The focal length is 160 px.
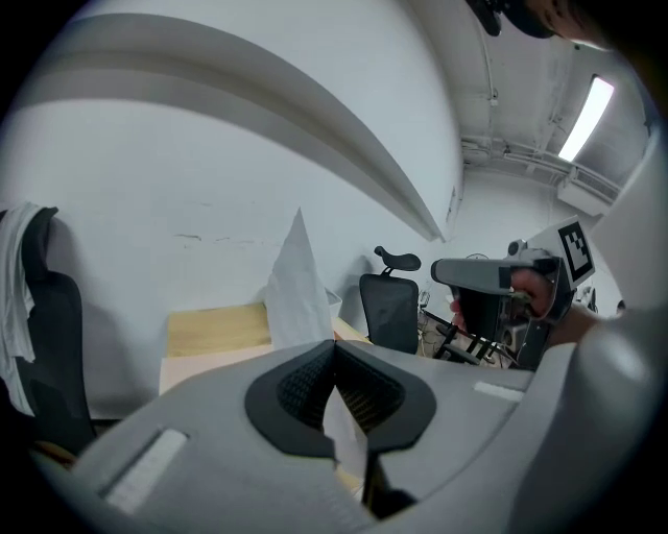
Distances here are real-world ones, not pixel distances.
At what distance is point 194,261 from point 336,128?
700 mm

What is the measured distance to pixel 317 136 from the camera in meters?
0.515

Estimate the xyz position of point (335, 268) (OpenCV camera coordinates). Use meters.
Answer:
(0.007, 0.019, 0.871)

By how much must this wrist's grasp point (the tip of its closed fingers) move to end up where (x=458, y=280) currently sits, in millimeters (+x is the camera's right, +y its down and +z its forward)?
(112, -39, 19)

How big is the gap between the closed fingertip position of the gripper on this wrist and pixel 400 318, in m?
1.004

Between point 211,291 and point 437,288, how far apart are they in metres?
3.597

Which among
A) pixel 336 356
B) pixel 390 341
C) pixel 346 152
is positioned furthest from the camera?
pixel 390 341

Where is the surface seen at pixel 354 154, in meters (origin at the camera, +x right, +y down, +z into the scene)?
(0.097, -0.537, 0.671)

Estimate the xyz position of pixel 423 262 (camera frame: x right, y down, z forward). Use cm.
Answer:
(143.3, -4.7, 234.5)

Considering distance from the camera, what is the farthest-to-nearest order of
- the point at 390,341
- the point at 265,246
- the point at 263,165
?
the point at 390,341, the point at 265,246, the point at 263,165

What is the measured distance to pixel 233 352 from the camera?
1.150 feet

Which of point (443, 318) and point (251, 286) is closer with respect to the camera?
point (251, 286)

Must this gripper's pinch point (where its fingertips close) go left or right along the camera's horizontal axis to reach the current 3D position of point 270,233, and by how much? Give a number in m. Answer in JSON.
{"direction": "left", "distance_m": 0.240}

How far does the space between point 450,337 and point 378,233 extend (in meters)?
1.608

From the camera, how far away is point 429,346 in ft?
6.210

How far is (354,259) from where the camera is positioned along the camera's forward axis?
38.16 inches

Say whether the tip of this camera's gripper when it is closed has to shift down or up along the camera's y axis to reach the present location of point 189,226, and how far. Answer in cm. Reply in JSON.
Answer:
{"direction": "up", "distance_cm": 16.5}

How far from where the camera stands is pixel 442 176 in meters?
1.322

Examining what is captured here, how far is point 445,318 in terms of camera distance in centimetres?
276.5

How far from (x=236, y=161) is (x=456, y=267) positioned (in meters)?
0.575

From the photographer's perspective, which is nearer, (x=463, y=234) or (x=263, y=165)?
(x=263, y=165)

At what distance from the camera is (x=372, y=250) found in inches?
42.84

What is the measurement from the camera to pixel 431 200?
48.65 inches

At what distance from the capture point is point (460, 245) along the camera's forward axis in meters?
2.672

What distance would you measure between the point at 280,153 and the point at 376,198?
638mm

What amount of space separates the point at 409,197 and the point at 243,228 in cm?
115.8
